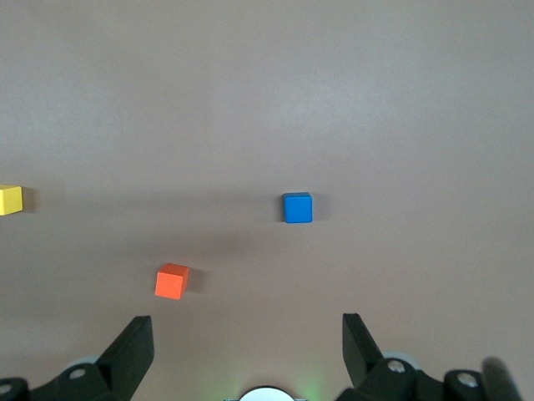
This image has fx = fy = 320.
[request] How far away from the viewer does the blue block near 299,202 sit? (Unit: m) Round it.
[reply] 0.59 m
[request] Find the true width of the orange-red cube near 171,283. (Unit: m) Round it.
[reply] 0.06 m
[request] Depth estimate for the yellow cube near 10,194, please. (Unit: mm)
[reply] 614 mm
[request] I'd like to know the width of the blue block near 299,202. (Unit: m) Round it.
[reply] 0.05 m
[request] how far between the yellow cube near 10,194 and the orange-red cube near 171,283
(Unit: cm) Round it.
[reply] 35 cm
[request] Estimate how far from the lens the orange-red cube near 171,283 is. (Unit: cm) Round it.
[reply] 62 cm
